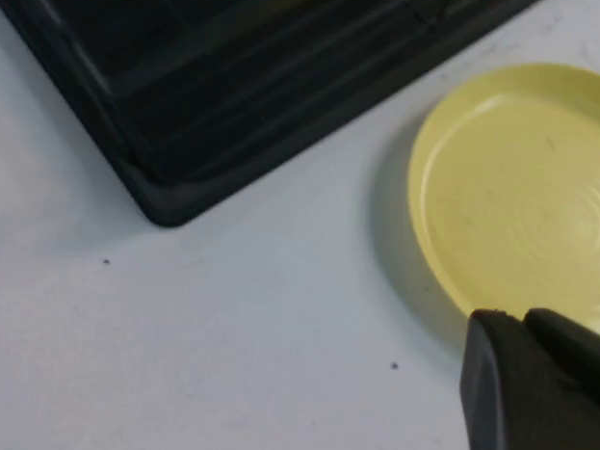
<question>If I'm looking through this camera, how far away is the surface at (398, 432) (m)? Answer in JSON.</question>
<answer>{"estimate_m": 0.299}</answer>
<question>Please determine how far apart the surface at (398, 432) and the surface at (332, 170) are. (Unit: m) Answer in JSON.</question>
<answer>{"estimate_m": 0.158}</answer>
<question>I need to know: is the surface at (584, 330) nearer the camera than the surface at (593, 135) is? Answer in JSON.</question>
<answer>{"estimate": true}</answer>
<question>Could you estimate how far the surface at (117, 190) is from the camera (m)? Answer in JSON.</question>
<answer>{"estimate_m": 0.356}</answer>
<question>Check the photo: how much farther is the surface at (332, 170) than the surface at (355, 375) (m)? Answer in JSON.</question>
<answer>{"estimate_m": 0.054}</answer>
<question>What distance is the surface at (42, 145) from the camera at (m)? Answer in JSON.</question>
<answer>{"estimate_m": 0.367}</answer>
<question>Roughly how far is the surface at (42, 145) from the surface at (117, 190) in the actual scene (m)? Answer in JSON.</question>
<answer>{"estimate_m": 0.058}</answer>
